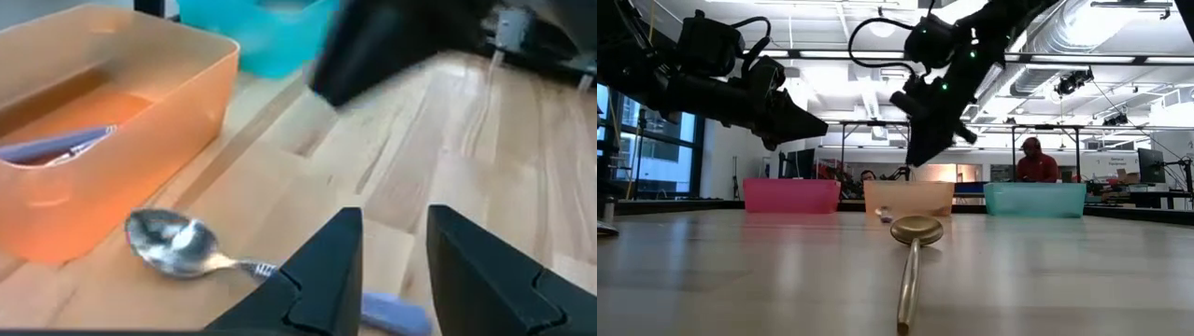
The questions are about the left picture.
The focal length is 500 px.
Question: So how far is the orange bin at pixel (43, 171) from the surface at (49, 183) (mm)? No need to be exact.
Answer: 7 millimeters

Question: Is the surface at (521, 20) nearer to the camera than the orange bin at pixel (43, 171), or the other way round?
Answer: The orange bin at pixel (43, 171)

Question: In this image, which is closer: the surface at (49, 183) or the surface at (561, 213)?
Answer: The surface at (49, 183)

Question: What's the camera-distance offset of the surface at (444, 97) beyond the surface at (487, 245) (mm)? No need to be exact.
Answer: 406 millimeters

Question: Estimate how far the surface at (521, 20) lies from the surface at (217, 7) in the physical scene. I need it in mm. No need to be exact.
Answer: 405 millimeters

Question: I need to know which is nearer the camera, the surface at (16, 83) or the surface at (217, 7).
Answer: The surface at (16, 83)

